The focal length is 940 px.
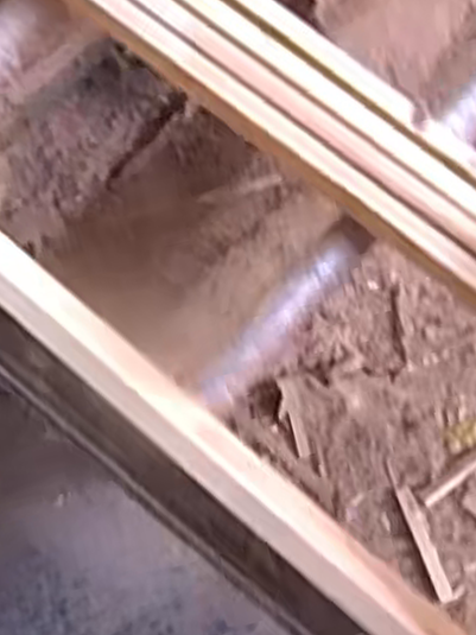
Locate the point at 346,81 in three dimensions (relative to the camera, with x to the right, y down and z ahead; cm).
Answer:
(7.7, -16.1, 66.8)

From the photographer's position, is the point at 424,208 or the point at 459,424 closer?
the point at 424,208

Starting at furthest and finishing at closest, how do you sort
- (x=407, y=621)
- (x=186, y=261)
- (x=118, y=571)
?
(x=186, y=261) → (x=118, y=571) → (x=407, y=621)

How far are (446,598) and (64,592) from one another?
0.584 m

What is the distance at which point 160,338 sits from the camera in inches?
50.96

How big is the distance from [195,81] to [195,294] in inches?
26.04

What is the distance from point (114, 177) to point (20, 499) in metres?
0.563

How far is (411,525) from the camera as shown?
1379 millimetres

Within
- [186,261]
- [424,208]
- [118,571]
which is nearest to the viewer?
[424,208]

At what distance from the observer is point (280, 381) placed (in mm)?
1492

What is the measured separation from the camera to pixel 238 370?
638mm

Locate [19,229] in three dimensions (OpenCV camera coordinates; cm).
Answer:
(-35.7, -13.9, 165.6)

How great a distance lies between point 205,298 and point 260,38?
63.3 centimetres

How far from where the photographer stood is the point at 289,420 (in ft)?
4.839

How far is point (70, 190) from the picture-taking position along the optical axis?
65.91 inches

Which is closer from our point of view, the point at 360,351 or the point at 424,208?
the point at 424,208

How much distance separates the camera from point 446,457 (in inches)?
56.26

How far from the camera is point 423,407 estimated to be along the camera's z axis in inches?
57.23

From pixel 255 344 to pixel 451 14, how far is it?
2.969 feet

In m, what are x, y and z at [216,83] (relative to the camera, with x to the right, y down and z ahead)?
(-0.012, -0.156, 0.670)

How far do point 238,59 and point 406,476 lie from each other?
2.938 ft

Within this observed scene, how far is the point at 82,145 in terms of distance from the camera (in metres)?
1.744

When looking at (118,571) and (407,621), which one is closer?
(407,621)
